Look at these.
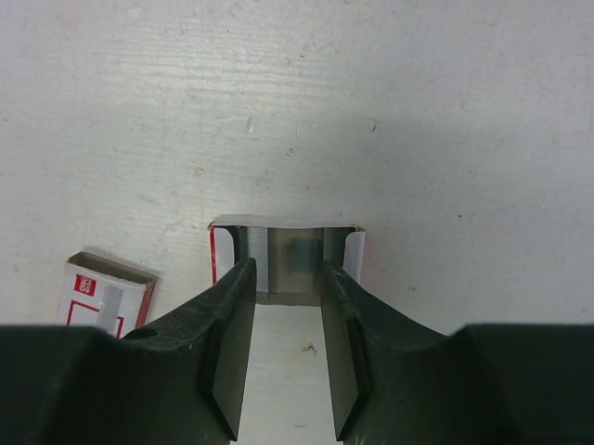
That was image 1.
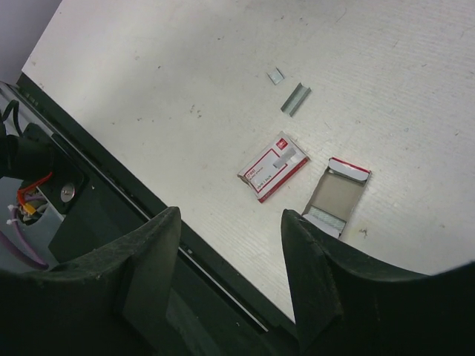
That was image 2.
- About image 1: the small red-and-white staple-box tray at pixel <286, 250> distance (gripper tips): 20 mm
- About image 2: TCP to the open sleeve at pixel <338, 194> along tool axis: 84 mm
